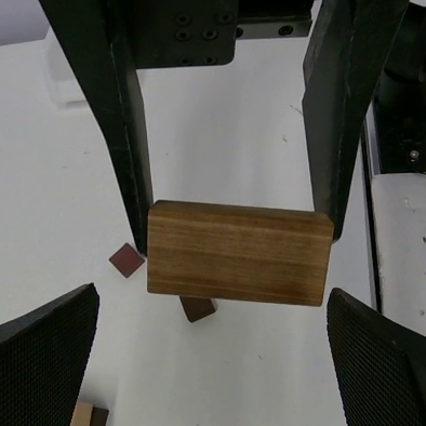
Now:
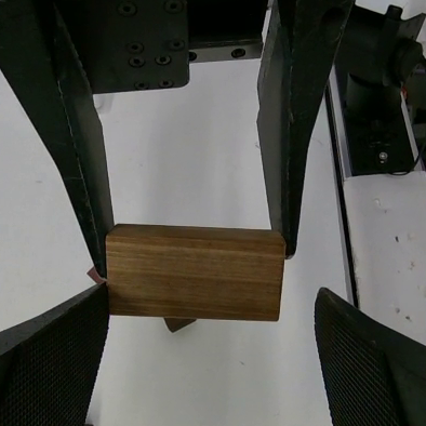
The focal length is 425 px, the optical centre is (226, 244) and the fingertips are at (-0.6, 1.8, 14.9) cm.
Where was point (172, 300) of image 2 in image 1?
[213, 279]
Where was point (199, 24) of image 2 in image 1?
out of view
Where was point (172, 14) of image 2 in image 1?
out of view
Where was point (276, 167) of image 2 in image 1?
[325, 145]
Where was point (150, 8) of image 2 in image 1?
out of view
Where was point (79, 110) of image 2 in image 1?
[128, 78]
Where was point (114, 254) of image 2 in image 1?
[156, 229]
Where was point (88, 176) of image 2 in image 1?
[134, 147]
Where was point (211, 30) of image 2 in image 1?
[260, 6]
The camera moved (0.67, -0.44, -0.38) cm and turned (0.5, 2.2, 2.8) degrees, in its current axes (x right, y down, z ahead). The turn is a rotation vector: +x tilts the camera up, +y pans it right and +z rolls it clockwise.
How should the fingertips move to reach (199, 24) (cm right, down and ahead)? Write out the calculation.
In image 1: out of view, so can't triangulate
Depth by eye ~ 16.2 cm
Right of the camera = (x - centre x) * depth / focal length = (199 - 226) * 16.2 / 425 = -1.0 cm
Down from the camera = (y - centre y) * depth / focal length = (24 - 244) * 16.2 / 425 = -8.4 cm
From the fingertips = (right, down, depth) - fingertips = (-1.0, -8.4, 16.2) - (-0.6, 1.8, 14.9) = (-0.4, -10.2, 1.3) cm
Is that point where the fingertips would close? no
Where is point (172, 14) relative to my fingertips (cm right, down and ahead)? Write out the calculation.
In image 1: out of view, so can't triangulate
Depth by eye ~ 14.2 cm
Right of the camera = (x - centre x) * depth / focal length = (172 - 226) * 14.2 / 425 = -1.8 cm
Down from the camera = (y - centre y) * depth / focal length = (14 - 244) * 14.2 / 425 = -7.7 cm
From the fingertips = (right, down, depth) - fingertips = (-1.8, -7.7, 14.2) - (-0.6, 1.8, 14.9) = (-1.2, -9.5, -0.7) cm
Is that point where the fingertips would close? no
